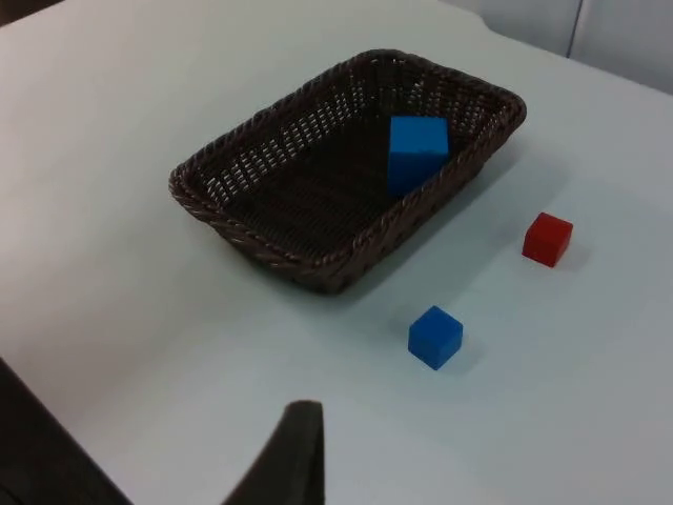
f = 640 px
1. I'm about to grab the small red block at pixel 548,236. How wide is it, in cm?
3.3 cm
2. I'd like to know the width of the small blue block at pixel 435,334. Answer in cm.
3.8 cm
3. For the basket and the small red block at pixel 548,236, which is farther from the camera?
the basket
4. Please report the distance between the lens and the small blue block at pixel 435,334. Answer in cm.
46.3 cm
